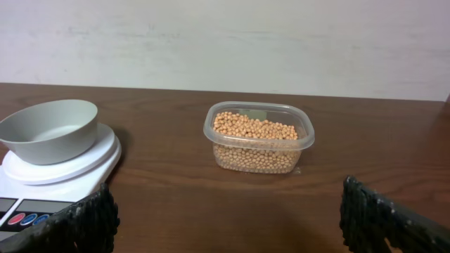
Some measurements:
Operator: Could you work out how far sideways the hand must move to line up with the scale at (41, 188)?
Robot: From here, 233 mm to the left.
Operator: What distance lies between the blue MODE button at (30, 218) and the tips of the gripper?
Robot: Looks like 282 mm.
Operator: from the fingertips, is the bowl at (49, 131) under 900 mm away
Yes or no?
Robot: Yes.
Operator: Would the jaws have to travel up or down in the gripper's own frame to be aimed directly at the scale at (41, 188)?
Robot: For pointing at the scale at (41, 188), the required vertical shift in the gripper's frame is down.
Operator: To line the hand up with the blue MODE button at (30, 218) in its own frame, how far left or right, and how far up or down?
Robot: It's 220 mm to the left and 132 mm down.
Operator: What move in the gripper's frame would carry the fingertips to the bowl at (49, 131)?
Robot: In the tool frame, the offset from the fingertips to the bowl at (49, 131) is 278 mm to the left, 87 mm down and 250 mm forward.
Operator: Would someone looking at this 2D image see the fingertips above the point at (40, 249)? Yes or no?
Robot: Yes.
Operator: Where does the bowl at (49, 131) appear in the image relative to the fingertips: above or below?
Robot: The bowl at (49, 131) appears above the fingertips in the image.
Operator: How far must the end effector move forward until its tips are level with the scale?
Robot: About 155 mm, forward only.
